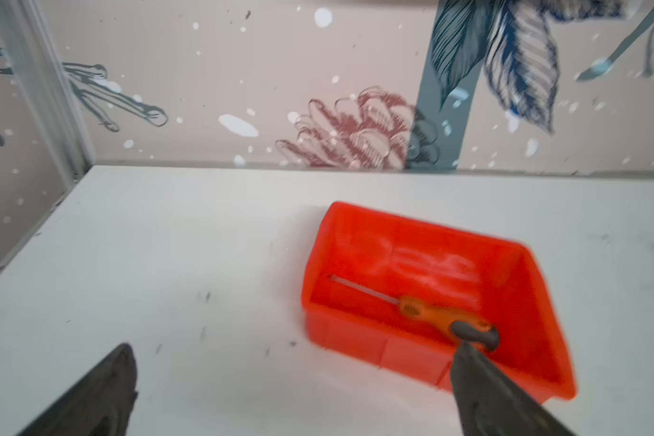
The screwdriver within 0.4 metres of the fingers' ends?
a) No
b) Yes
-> b
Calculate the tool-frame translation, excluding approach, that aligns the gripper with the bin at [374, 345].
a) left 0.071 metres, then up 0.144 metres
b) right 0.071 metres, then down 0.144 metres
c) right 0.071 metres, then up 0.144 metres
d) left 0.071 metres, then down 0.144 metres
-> b
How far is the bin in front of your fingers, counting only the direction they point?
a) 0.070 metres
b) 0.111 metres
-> b
